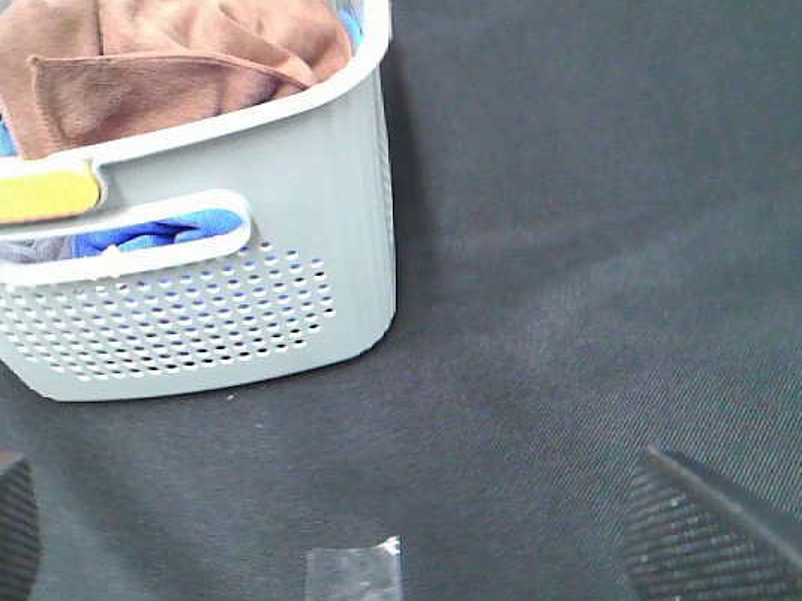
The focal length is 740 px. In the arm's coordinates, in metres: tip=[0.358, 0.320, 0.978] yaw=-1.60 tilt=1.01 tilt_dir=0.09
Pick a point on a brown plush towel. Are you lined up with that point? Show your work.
Brown plush towel: at (87, 65)
Spot straight below the gripper: below the image
Error right in the image ~ -0.159 m
Error up in the image ~ 0.312 m
Image right, in the arm's axes = (cos(yaw), sin(yaw)) = (cos(-1.60), sin(-1.60)) = (-0.029, -1.000)
Image up, in the arm's axes = (-sin(yaw), cos(yaw)) = (1.000, -0.029)
Move = error right * image right + error up * image up = -0.159 * (-0.029, -1.000) + 0.312 * (1.000, -0.029) = (0.317, 0.150) m
Target = tip + move = (0.358, 0.320) + (0.317, 0.150) = (0.675, 0.470) m
Distance to move = sqrt(0.317**2 + 0.150**2) = 0.351 m
Lined up (within 0.02 m)? 0.351 >= 0.02, so no
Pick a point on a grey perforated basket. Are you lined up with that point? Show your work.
Grey perforated basket: at (287, 297)
Spot straight below the gripper: below the image
Error right in the image ~ -0.053 m
Error up in the image ~ 0.180 m
Image right, in the arm's axes = (cos(yaw), sin(yaw)) = (cos(-1.60), sin(-1.60)) = (-0.029, -1.000)
Image up, in the arm's axes = (-sin(yaw), cos(yaw)) = (1.000, -0.029)
Move = error right * image right + error up * image up = -0.053 * (-0.029, -1.000) + 0.180 * (1.000, -0.029) = (0.182, 0.048) m
Target = tip + move = (0.358, 0.320) + (0.182, 0.048) = (0.540, 0.368) m
Distance to move = sqrt(0.182**2 + 0.048**2) = 0.188 m
Lined up (within 0.02 m)? 0.188 >= 0.02, so no
